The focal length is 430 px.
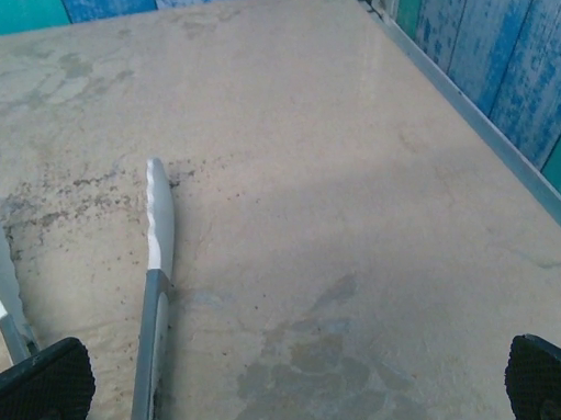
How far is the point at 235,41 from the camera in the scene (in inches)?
17.20

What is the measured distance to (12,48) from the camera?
44.0cm

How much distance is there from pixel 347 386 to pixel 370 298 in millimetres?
53

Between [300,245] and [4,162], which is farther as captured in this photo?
[4,162]

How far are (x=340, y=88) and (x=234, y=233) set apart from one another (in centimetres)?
17.8

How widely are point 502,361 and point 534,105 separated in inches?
9.12

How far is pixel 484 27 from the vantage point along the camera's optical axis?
0.387 m

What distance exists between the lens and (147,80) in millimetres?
397

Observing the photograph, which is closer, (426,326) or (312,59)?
(426,326)

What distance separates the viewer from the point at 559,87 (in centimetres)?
32.3

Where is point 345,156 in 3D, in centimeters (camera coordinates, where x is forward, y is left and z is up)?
(32.5, -4.9, 4.1)

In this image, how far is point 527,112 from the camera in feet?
1.181

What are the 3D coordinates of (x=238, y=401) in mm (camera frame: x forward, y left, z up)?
(214, 21, -96)

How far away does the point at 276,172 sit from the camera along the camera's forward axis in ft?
1.038

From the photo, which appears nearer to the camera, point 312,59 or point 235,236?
point 235,236

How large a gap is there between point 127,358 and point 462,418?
0.174m

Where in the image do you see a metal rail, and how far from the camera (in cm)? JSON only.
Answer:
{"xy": [490, 139], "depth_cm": 33.8}

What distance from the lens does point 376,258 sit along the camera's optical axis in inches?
10.46
